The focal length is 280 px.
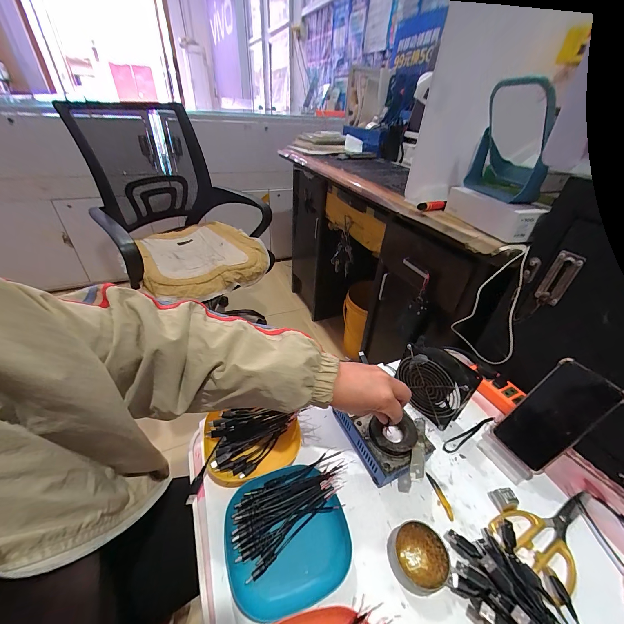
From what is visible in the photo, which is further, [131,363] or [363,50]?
[363,50]

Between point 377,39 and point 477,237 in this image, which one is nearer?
point 477,237

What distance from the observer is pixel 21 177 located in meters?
1.185

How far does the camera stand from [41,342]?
207 millimetres

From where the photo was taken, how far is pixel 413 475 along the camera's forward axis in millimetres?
379

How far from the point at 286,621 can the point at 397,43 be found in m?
1.890

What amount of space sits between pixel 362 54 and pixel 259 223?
4.188 ft

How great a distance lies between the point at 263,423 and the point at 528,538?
1.266 ft

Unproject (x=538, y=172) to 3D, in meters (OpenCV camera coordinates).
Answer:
(0.377, -0.231, 0.468)

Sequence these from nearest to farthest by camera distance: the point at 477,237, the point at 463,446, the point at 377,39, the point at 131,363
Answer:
the point at 131,363
the point at 463,446
the point at 477,237
the point at 377,39

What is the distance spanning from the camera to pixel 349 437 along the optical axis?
1.445 feet

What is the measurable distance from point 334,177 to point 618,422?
949 mm

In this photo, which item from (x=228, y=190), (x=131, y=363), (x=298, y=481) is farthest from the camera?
(x=228, y=190)

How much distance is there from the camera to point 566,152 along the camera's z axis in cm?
41.0

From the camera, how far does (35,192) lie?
1.234m

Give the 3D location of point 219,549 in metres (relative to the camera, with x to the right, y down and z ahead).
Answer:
(-0.111, 0.287, 0.340)

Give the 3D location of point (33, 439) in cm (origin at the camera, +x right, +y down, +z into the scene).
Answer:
(-19.3, 8.8, 19.5)

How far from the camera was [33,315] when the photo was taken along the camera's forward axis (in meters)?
0.205

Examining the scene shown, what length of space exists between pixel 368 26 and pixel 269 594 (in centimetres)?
210.8

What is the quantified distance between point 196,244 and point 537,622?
1216 millimetres

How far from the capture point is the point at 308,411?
0.491 m

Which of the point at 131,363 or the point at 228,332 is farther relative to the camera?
the point at 228,332

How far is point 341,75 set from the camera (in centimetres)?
184.6
